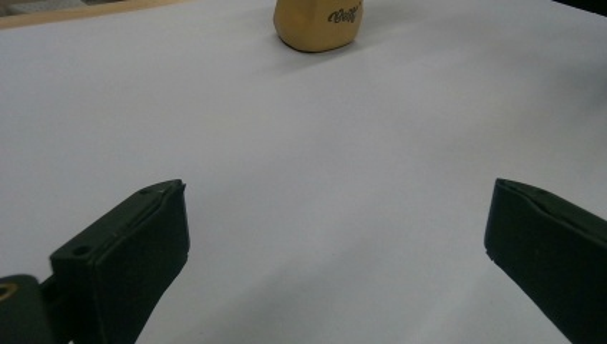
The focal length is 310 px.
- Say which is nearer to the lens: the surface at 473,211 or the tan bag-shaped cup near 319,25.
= surface at 473,211
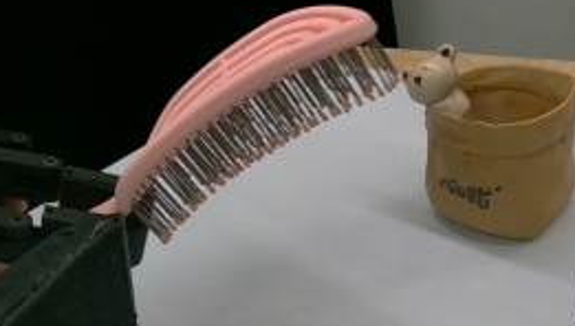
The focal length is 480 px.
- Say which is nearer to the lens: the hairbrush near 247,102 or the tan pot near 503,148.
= hairbrush
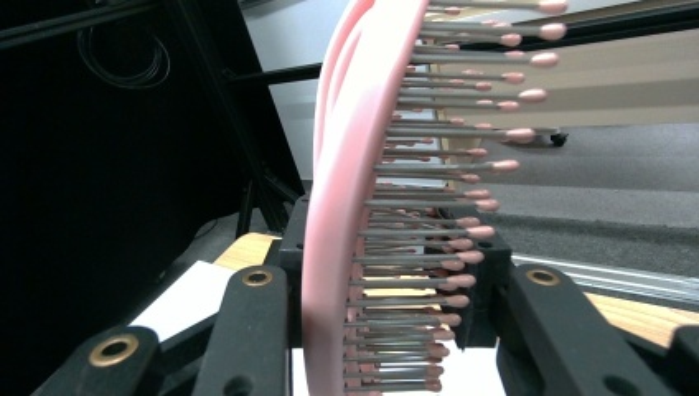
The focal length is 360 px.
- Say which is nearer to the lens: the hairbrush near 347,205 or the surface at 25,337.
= hairbrush near 347,205
